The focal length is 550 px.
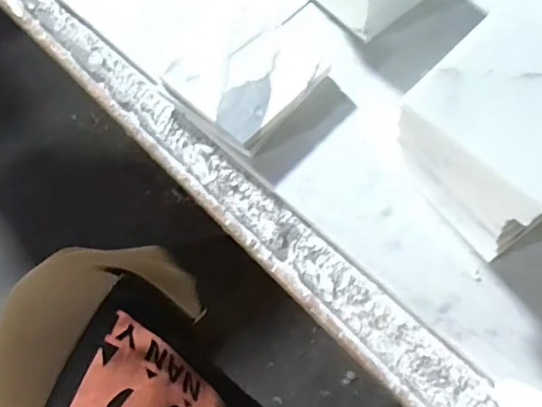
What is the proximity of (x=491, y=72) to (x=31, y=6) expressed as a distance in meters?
0.43

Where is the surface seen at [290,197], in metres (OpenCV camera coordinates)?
(0.015, -0.004, 0.427)

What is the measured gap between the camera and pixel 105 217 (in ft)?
4.37

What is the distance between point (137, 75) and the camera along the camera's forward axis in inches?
19.61

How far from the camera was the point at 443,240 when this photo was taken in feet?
1.31

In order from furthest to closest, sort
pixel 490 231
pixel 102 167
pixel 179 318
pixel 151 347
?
pixel 102 167, pixel 179 318, pixel 151 347, pixel 490 231

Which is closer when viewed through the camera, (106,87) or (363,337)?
(363,337)

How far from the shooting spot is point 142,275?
49.6 cm

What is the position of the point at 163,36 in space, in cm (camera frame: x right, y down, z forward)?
(-12.1, -18.7, 65.1)

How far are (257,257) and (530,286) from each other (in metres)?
0.20

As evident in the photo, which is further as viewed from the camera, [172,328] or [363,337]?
[172,328]

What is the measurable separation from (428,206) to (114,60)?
301 mm

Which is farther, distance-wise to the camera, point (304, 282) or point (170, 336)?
point (170, 336)

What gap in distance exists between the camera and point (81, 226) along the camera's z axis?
1.33 meters

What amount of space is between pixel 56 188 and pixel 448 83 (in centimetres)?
120.9

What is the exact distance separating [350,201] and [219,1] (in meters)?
0.39

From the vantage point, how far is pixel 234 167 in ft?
1.48

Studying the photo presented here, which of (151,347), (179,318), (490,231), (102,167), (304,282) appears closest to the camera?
(490,231)

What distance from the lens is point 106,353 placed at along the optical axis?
16.98 inches

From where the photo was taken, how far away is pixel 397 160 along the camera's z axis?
428mm

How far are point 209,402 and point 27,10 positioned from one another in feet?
1.32

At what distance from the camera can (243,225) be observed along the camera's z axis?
17.18 inches

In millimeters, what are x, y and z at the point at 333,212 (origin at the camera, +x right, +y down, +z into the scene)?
(47, 7, 419)
